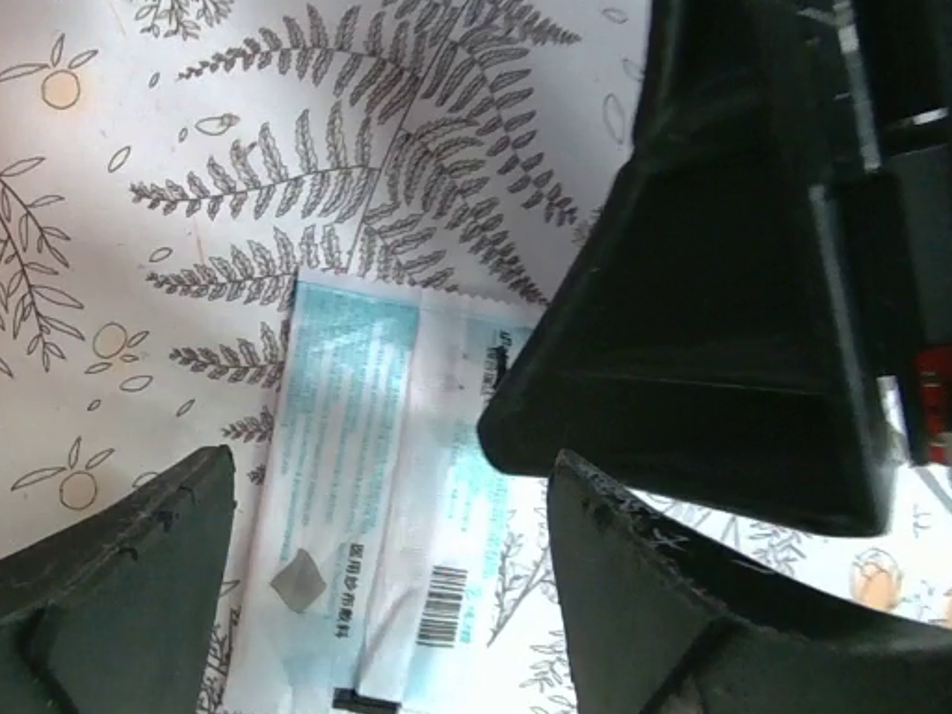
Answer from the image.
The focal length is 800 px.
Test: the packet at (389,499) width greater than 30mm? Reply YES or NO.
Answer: YES
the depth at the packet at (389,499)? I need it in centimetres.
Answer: about 19.2cm
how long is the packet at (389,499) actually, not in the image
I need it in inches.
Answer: about 4.0in
